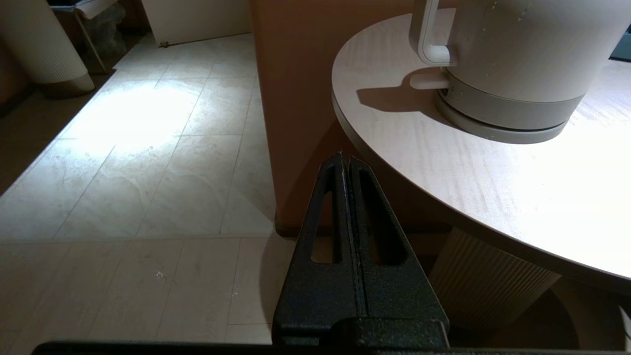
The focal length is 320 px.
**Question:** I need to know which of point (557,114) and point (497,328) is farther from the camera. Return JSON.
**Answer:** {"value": "point (497,328)"}

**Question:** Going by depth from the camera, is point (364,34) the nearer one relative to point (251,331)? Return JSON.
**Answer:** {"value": true}

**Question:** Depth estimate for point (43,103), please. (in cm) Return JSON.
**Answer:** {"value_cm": 177}

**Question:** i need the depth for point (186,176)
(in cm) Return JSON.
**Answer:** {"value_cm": 134}

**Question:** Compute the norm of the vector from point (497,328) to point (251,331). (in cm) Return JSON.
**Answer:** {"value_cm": 66}

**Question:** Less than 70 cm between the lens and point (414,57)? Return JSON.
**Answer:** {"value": true}

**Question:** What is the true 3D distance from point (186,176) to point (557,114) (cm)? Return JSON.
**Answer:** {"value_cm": 130}

